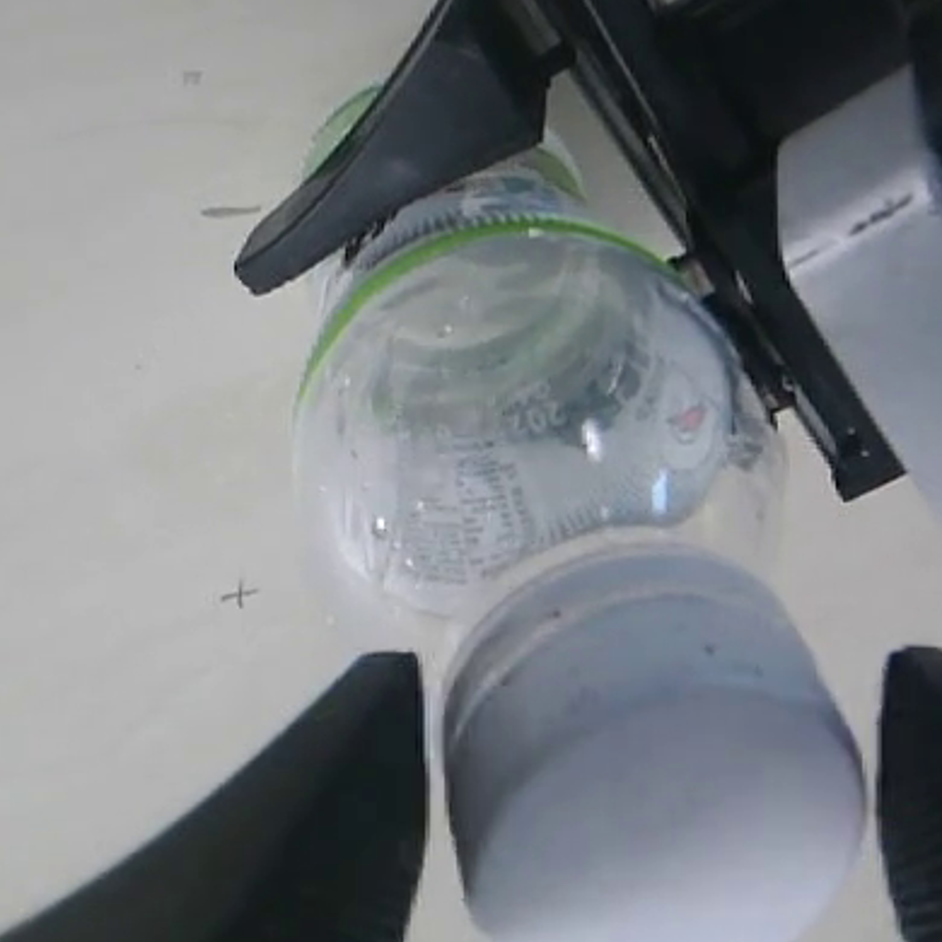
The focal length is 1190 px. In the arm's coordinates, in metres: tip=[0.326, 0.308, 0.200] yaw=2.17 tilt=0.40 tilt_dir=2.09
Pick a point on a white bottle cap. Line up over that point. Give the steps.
White bottle cap: at (660, 803)
Going straight down, the gripper lands at: (660, 744)
Gap right in the picture ≈ -0.004 m
Gap up in the picture ≈ 0.000 m
Picture right, in the arm's axes = (cos(yaw), sin(yaw)) = (cos(2.17), sin(2.17)) = (-0.564, 0.826)
Picture up, in the arm's axes = (-sin(yaw), cos(yaw)) = (-0.826, -0.564)
Move = gap right · picture right + gap up · picture up = -0.004 · (-0.564, 0.826) + 0.000 · (-0.826, -0.564) = (0.002, -0.003) m
Target = tip + move = (0.326, 0.308) + (0.002, -0.003) = (0.328, 0.305) m
Length of the move = √(0.002² + (-0.003)²) = 0.004 m
Lined up to begin with (within 0.02 m)? 0.004 < 0.02, so yes
